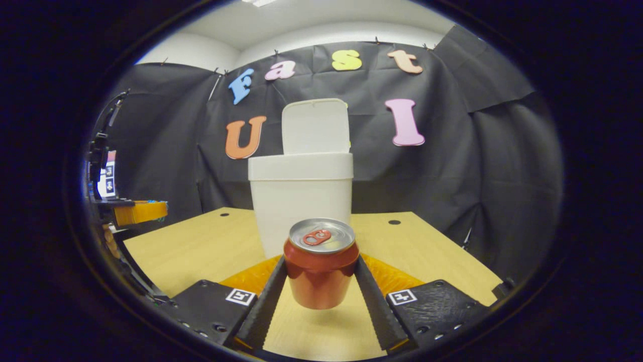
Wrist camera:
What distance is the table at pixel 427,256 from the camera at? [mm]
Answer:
It's roughly 343 mm from the lens.
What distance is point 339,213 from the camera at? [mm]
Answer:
It's roughly 274 mm from the lens.
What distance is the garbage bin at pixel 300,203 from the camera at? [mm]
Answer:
It's roughly 277 mm from the lens.
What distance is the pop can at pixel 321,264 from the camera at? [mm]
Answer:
It's roughly 101 mm from the lens.
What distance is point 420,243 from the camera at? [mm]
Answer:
It's roughly 429 mm from the lens.
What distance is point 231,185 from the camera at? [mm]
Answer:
It's roughly 918 mm from the lens.
